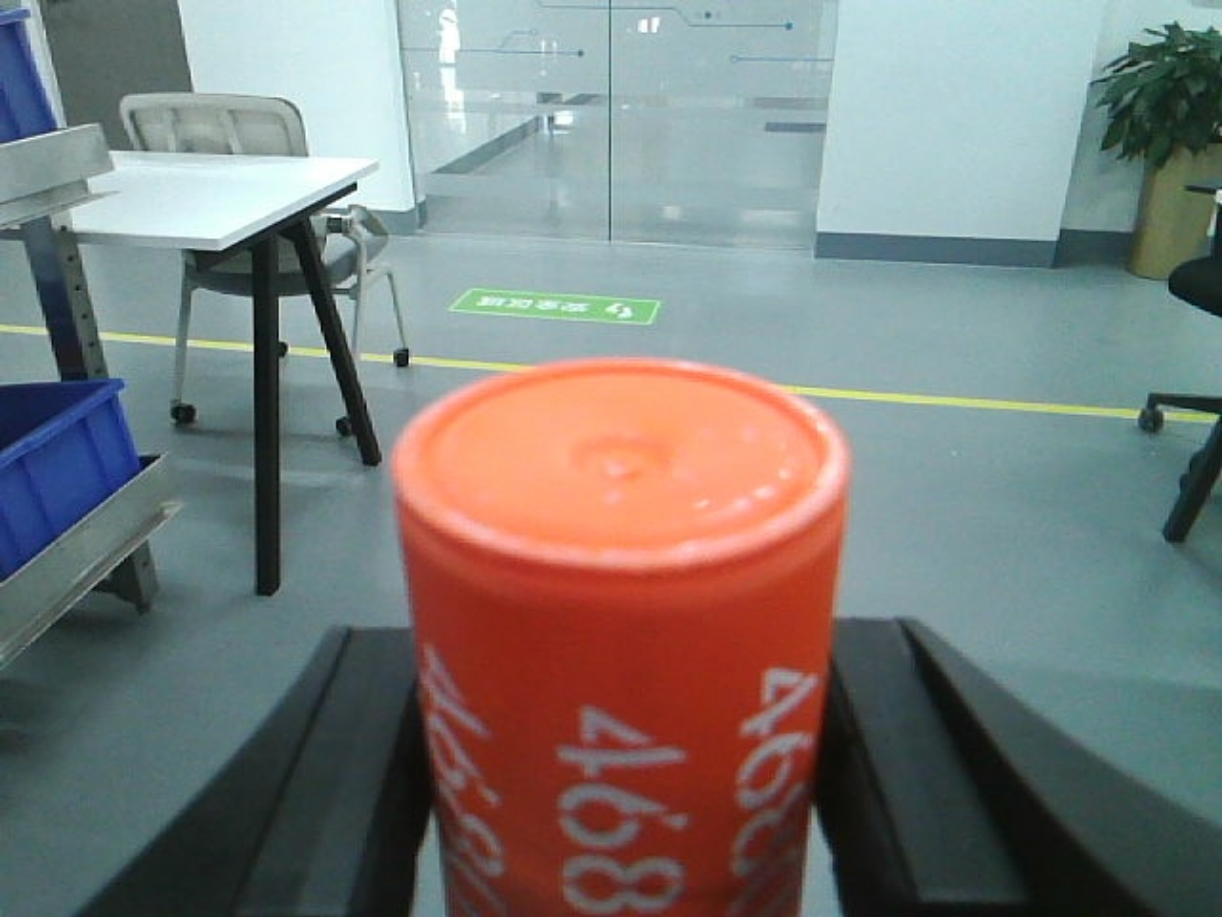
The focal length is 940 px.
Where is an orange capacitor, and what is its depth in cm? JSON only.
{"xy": [623, 631], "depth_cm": 7.2}
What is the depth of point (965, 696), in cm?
8.5
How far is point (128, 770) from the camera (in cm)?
144.5
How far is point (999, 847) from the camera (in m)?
0.073
